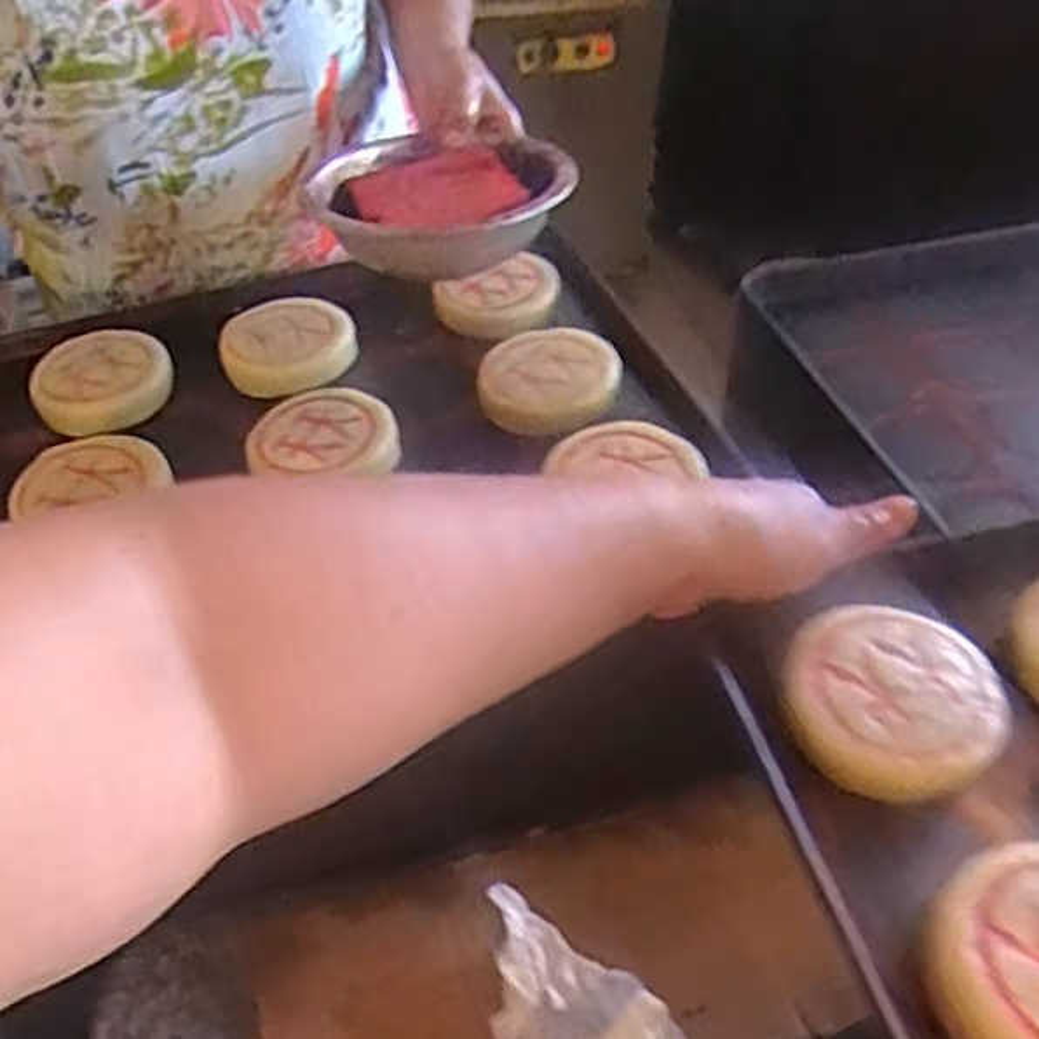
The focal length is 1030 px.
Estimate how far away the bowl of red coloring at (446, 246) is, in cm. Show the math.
Opposite edges: (302, 187), (573, 195)
Real size ≈ 18.8 cm
Apparent size = √((573 - 302)² + (195 - 187)²) = 271 px
Distance from the camera = focal length × real size / apparent size = 1030 × 18.8 / 271 = 71.5 cm
